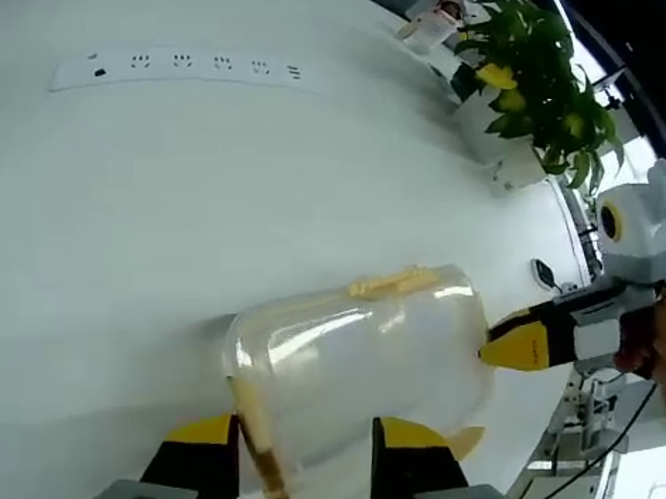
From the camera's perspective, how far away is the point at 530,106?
13.86 inches

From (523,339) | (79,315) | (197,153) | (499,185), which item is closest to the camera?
(79,315)

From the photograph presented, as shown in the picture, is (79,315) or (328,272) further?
(328,272)

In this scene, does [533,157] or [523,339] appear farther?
[533,157]

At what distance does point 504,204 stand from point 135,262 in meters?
0.59

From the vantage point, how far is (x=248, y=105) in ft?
0.81

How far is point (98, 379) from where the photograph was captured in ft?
0.37

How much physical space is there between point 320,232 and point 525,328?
16.5 centimetres

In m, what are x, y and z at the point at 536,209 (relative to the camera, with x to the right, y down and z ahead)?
(0.571, -0.125, 0.693)

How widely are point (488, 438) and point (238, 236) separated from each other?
13.86 inches

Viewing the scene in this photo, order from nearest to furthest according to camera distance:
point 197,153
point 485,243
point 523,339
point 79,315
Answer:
point 79,315
point 523,339
point 197,153
point 485,243

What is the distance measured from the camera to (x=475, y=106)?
48.4 centimetres

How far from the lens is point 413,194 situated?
32.9 cm

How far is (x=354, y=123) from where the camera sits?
1.050 feet

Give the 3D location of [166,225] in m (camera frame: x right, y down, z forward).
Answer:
(-0.106, -0.017, 0.170)

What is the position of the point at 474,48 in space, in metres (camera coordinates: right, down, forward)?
(0.280, -0.394, 0.435)

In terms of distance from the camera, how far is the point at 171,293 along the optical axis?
15.8 centimetres

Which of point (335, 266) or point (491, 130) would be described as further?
point (491, 130)

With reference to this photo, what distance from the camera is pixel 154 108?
7.59 inches

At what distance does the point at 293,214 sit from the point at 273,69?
0.19m

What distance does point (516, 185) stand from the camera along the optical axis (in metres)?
0.46

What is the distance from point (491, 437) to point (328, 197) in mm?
336

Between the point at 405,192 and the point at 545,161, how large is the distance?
35.3 centimetres
